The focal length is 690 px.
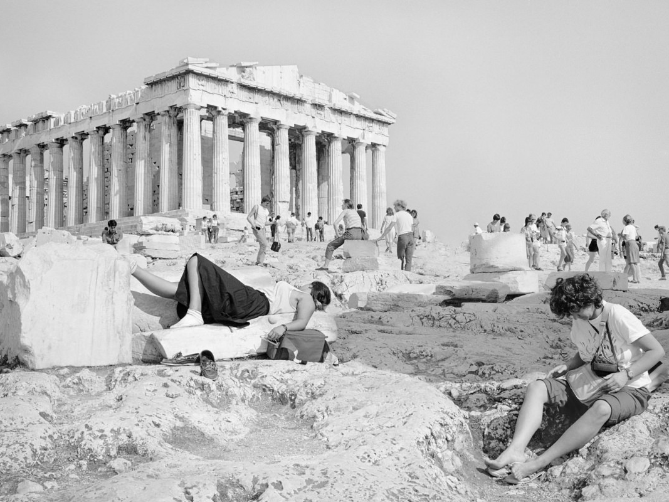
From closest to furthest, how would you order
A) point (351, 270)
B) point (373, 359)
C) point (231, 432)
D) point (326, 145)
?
point (231, 432)
point (373, 359)
point (351, 270)
point (326, 145)

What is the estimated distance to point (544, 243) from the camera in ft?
77.9

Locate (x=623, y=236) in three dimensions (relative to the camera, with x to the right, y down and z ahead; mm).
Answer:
(6217, -317, 14892)

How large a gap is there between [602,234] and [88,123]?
29.7 metres

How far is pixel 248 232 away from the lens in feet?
94.4

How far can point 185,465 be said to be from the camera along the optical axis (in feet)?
12.0

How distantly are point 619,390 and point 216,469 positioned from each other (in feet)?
8.32

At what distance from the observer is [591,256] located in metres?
15.1

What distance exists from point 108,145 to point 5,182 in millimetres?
7893

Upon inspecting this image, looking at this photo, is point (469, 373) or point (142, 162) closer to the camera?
point (469, 373)

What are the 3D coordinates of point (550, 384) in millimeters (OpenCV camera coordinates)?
(1398, 865, 4467)

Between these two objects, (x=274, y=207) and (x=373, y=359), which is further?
(x=274, y=207)

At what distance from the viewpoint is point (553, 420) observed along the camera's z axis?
4.60 metres

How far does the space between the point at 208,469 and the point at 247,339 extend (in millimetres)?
2665

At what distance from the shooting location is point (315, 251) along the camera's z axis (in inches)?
835

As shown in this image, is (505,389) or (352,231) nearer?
(505,389)

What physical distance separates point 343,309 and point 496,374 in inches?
207

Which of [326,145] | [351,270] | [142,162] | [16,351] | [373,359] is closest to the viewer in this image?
[16,351]

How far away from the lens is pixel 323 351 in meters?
6.21

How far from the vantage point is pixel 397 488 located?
356 cm

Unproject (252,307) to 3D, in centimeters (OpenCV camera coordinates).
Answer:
(-77, 52, 640)

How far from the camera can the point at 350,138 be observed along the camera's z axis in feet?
130

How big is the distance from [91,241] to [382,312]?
41.1ft
